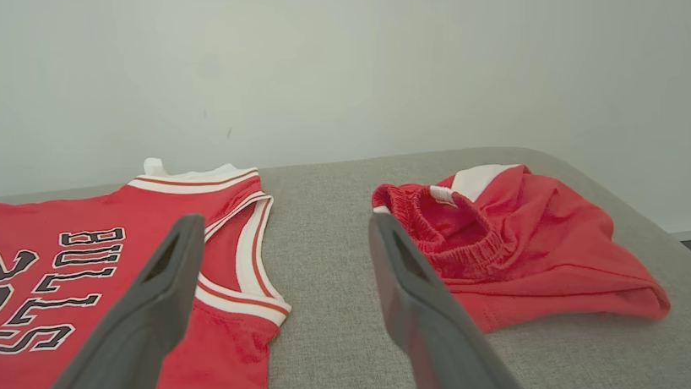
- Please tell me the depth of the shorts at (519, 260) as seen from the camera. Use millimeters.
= 295
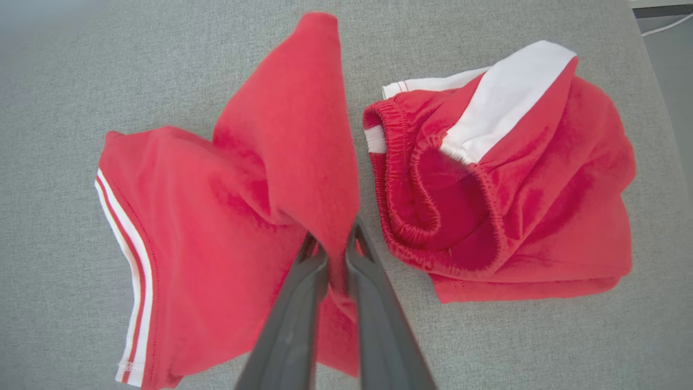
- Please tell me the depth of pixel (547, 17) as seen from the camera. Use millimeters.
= 213
